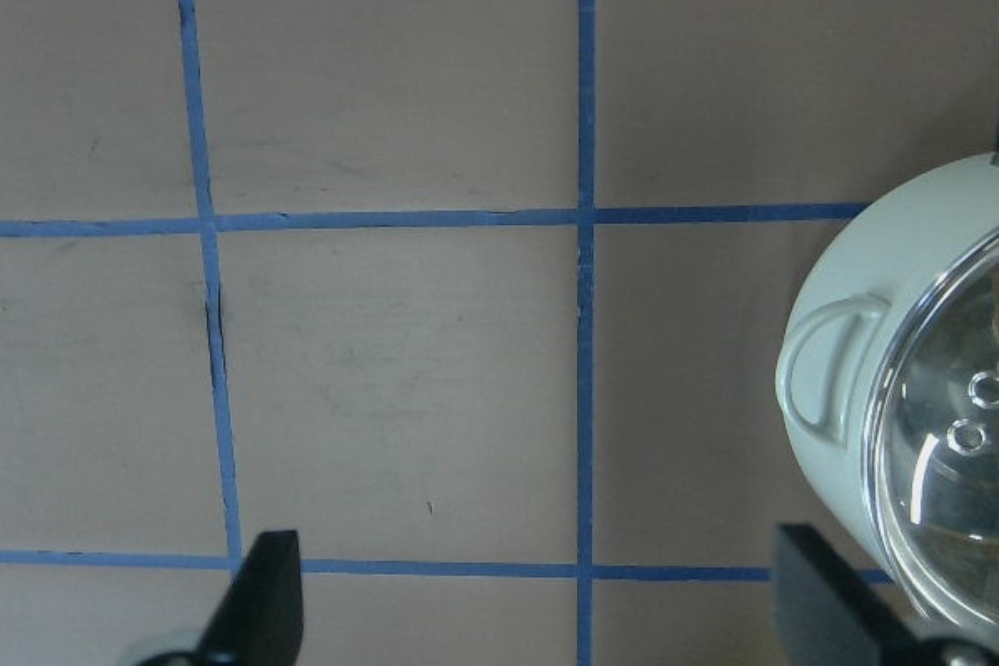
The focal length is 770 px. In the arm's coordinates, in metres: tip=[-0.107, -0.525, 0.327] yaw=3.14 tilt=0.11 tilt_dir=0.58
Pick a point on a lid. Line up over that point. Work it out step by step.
Lid: pixel (934, 424)
Spot straight below the gripper: (539, 273)
Error right in the image ≈ 0.218 m
Error up in the image ≈ -0.076 m
Image right, in the arm's axes = (cos(yaw), sin(yaw)) = (cos(3.14), sin(3.14)) = (-1.000, 0.002)
Image up, in the arm's axes = (-sin(yaw), cos(yaw)) = (-0.002, -1.000)
Move = error right * image right + error up * image up = 0.218 * (-1.000, 0.002) + (-0.076) * (-0.002, -1.000) = (-0.218, 0.076) m
New position = tip + move = (-0.107, -0.525) + (-0.218, 0.076) = (-0.325, -0.449) m
Length of the move = sqrt((-0.218)^2 + 0.076^2) = 0.231 m
Lined up before moving (within 0.02 m)? 0.231 >= 0.02, so no
